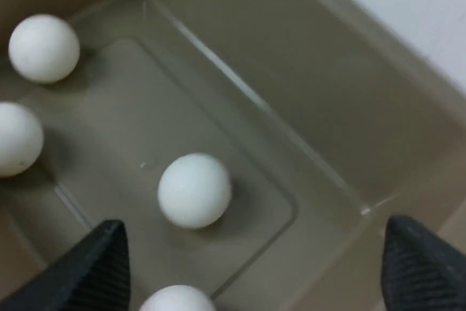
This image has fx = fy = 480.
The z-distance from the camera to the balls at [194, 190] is 26.4 centimetres.
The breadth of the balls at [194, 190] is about 4.3 centimetres.
